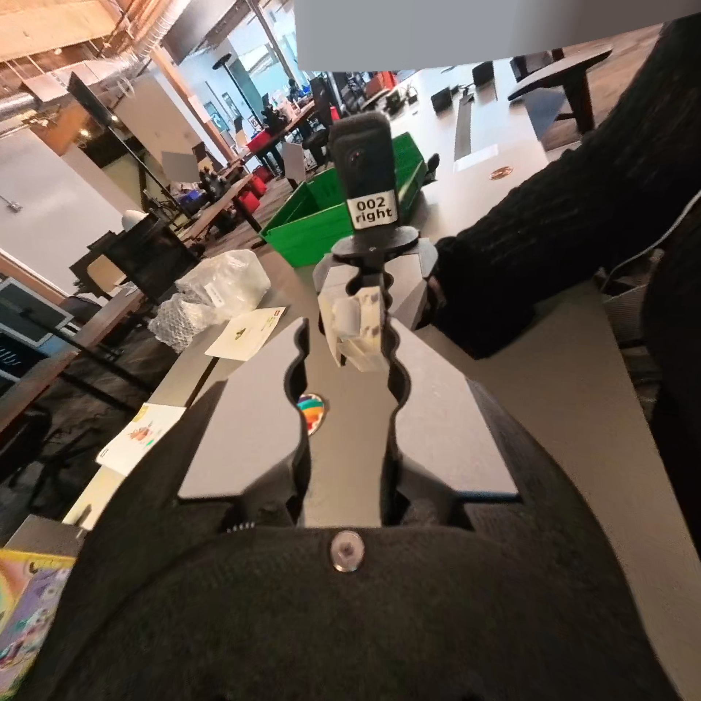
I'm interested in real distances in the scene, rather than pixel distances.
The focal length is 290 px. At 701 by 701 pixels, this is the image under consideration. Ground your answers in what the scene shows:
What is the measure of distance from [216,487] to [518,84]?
52.27 inches

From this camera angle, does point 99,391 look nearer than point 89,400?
Yes

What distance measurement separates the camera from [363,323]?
13.4 cm

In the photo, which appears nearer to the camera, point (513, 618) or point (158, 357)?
point (513, 618)

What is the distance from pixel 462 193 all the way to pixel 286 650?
602mm

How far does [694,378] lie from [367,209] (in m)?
0.248

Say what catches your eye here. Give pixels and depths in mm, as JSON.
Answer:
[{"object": "green bin", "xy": [311, 223], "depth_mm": 530}, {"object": "white lego assembly", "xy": [358, 322], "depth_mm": 133}, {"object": "colourful set box", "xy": [26, 625], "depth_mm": 293}, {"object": "grey table", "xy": [531, 398], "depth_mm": 245}, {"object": "black sleeve", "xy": [531, 246], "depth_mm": 287}]

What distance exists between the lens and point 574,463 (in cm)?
20.5

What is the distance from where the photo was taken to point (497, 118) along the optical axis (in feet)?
2.930

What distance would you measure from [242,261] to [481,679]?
2.143ft

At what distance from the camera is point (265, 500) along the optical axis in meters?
0.065

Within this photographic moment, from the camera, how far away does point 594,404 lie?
0.722 ft

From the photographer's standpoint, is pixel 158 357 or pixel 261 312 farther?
pixel 158 357

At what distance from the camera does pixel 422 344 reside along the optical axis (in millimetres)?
112

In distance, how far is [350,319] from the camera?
0.131 meters

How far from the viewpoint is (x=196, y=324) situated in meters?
0.668

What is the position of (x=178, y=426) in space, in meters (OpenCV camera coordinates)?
(-0.045, 0.020, 0.077)

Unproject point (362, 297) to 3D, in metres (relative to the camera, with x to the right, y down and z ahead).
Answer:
(0.006, -0.025, 0.137)
